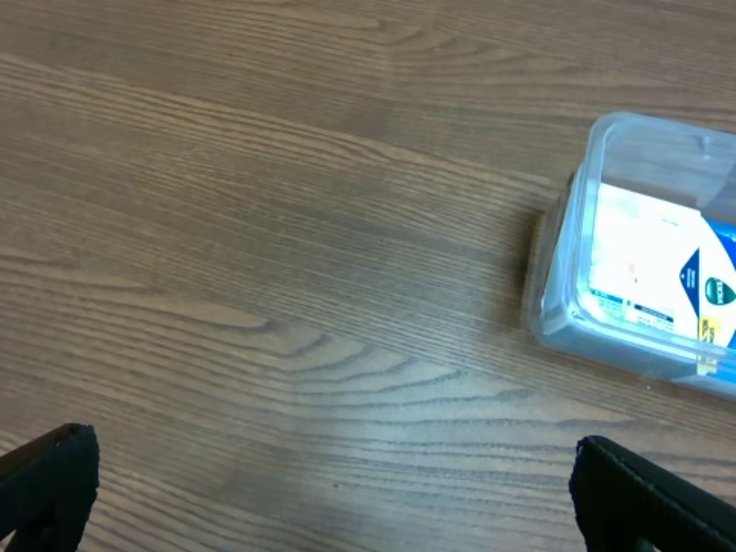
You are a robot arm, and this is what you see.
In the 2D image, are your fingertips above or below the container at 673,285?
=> Below
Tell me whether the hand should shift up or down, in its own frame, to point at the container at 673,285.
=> Down
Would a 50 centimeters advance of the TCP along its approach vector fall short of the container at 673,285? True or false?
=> False
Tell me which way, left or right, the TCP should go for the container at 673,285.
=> right
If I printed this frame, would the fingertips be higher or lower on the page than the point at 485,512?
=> Higher
